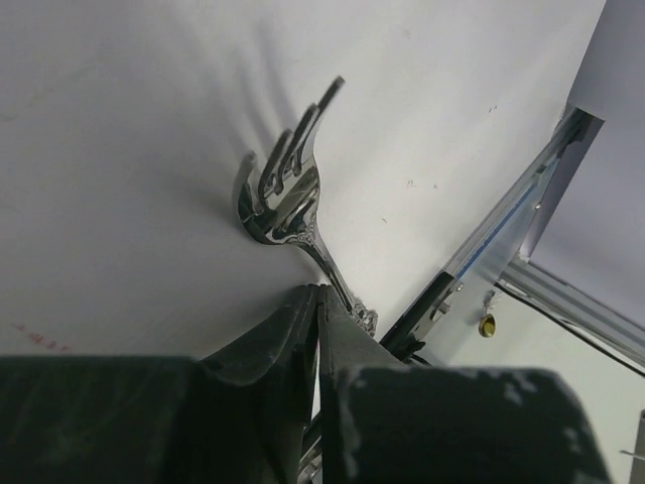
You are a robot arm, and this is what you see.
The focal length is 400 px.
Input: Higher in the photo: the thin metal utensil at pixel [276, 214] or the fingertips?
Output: the thin metal utensil at pixel [276, 214]
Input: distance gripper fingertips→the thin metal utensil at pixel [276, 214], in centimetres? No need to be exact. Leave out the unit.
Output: 6
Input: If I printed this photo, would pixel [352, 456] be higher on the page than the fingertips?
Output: no
